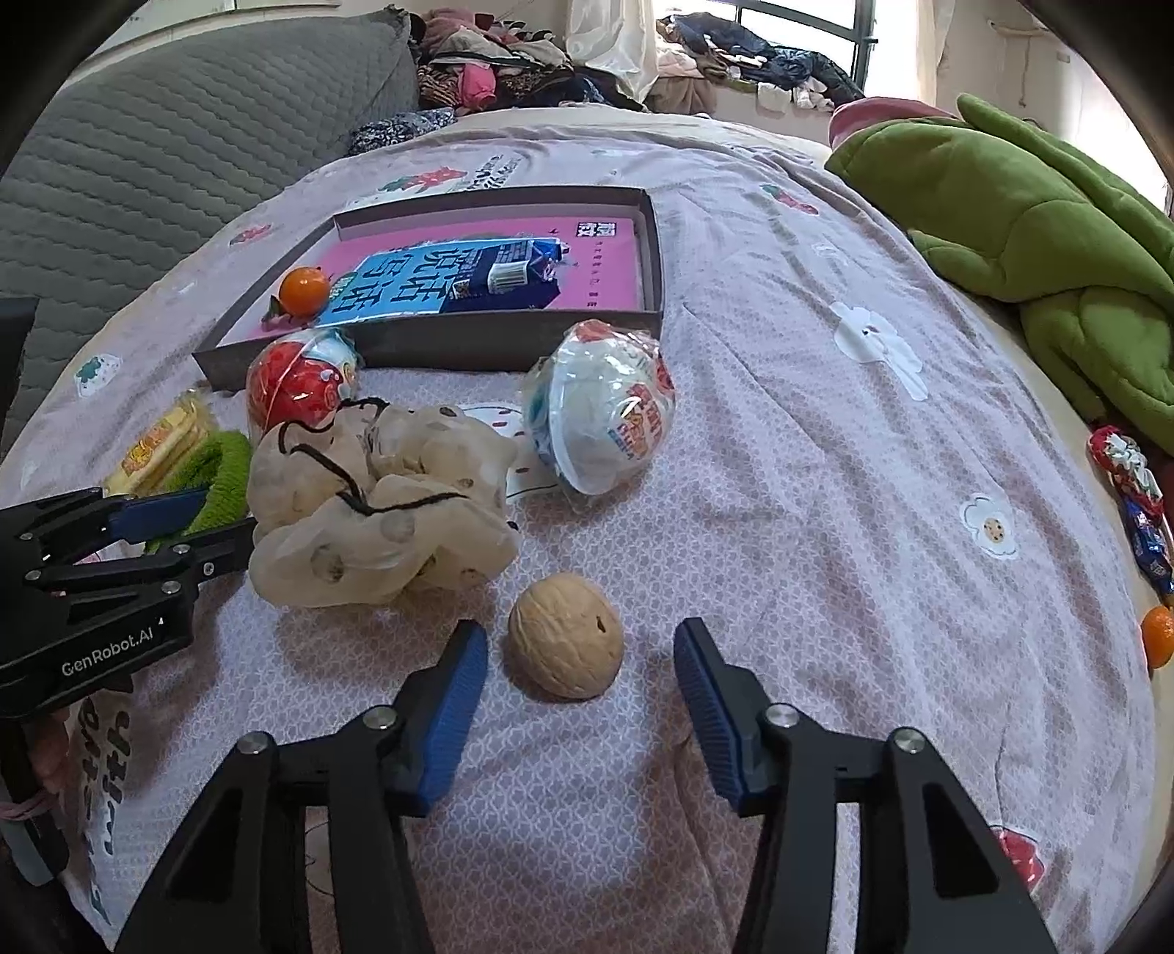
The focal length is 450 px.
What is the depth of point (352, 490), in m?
0.102
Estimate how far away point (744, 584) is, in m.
0.140
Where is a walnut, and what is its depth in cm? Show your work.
Pixel: (564, 627)
Edges: (546, 578), (591, 697)
Size in pixels = √((591 − 546)² + (697 − 578)²) = 127 px
True size ≈ 3.5 cm
Depth = focal length × true size ÷ size in pixels = 450 × 3.5 ÷ 127 = 12.4 cm
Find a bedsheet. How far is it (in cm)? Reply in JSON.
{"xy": [878, 525], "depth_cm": 14.8}
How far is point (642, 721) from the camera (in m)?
0.115
